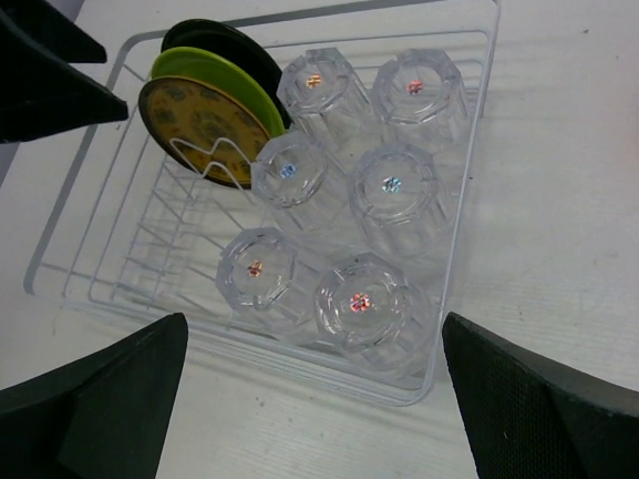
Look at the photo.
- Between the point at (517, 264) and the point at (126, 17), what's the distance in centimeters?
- 69.7 centimetres.
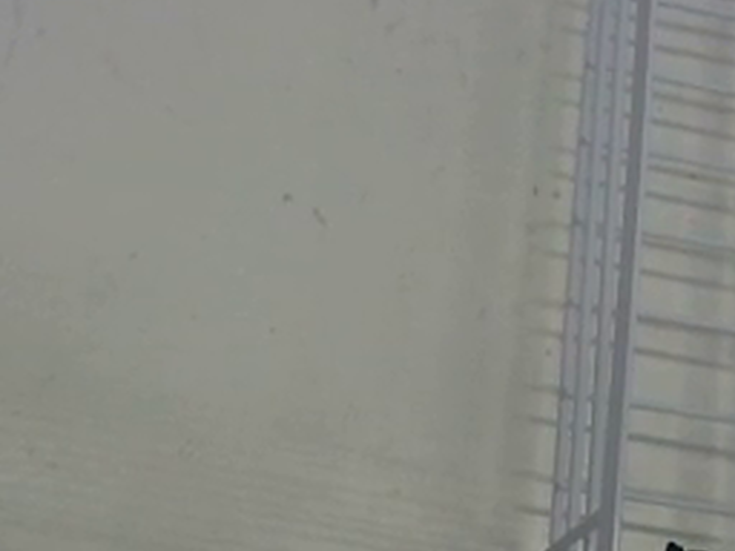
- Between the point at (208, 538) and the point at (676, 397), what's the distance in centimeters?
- 16.4 centimetres.
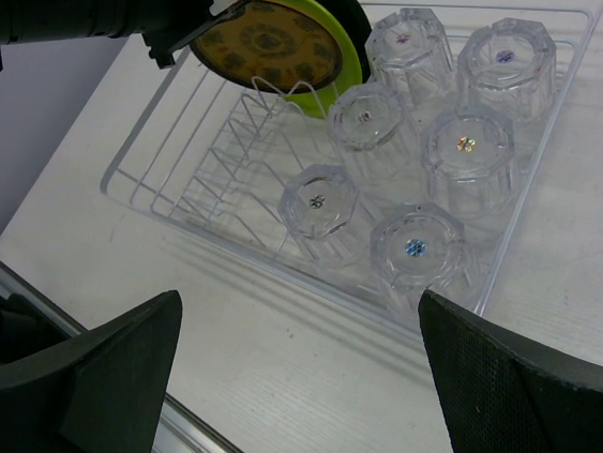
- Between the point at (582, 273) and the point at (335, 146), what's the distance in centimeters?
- 21.8 centimetres.
